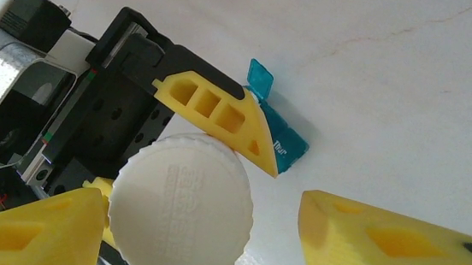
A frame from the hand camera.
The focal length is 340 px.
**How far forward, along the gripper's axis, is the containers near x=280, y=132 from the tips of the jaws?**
Around 19.1 centimetres to go.

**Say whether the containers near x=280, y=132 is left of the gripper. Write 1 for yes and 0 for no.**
0

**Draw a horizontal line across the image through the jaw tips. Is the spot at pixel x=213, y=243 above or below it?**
In the image, the spot at pixel x=213, y=243 is below the jaw tips.

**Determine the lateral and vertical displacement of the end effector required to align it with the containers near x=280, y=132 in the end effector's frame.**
Shift 7.4 centimetres right and 10.7 centimetres down.

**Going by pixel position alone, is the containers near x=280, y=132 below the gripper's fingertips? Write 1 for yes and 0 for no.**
0.

